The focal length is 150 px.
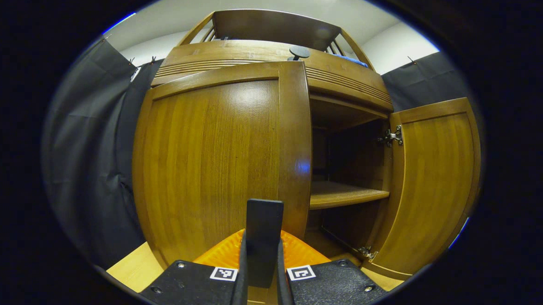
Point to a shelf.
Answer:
[345,194]

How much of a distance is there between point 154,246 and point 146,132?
0.666 ft

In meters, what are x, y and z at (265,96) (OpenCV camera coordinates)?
(-0.005, -0.067, 0.144)

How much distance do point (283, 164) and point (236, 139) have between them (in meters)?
0.054

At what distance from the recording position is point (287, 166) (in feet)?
0.431

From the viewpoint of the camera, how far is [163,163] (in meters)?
0.143

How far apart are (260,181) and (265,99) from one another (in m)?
0.093

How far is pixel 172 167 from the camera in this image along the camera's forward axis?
0.468 ft

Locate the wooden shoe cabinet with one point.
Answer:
[243, 58]

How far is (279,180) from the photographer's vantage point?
0.131m

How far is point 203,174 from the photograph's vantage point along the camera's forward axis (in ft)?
0.462

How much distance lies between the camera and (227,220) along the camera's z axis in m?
0.133

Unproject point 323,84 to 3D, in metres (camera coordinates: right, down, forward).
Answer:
(0.072, -0.105, 0.174)

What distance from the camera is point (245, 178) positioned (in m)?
0.137

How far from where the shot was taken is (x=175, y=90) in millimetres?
149

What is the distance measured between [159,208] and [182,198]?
4.8cm
